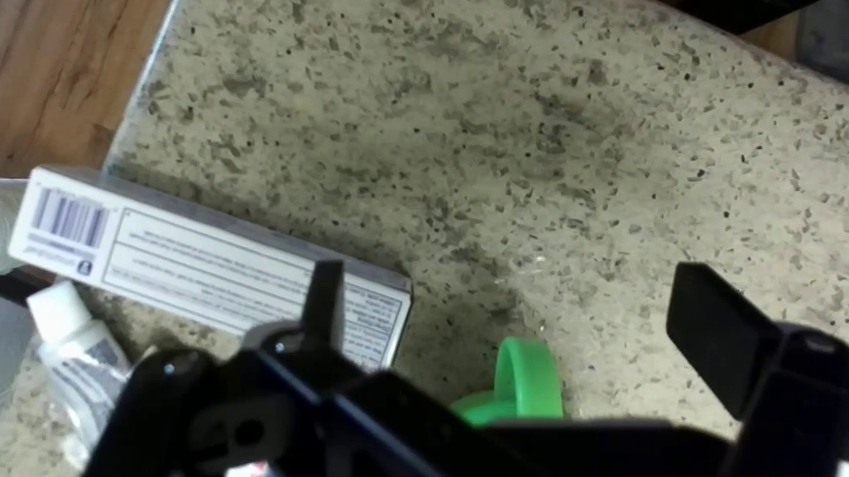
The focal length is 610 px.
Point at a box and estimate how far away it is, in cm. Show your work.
Pixel: (105, 232)
Edges: (21, 204), (401, 331)
Apparent span = sqrt((401 - 21)^2 + (331 - 204)^2) = 401 px
Real span ≈ 14.0 cm
Distance from the camera = focal length * real span / apparent span = 610 * 14.0 / 401 = 21.3 cm
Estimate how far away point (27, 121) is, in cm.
101.9
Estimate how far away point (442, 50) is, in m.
0.235
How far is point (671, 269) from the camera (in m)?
0.241
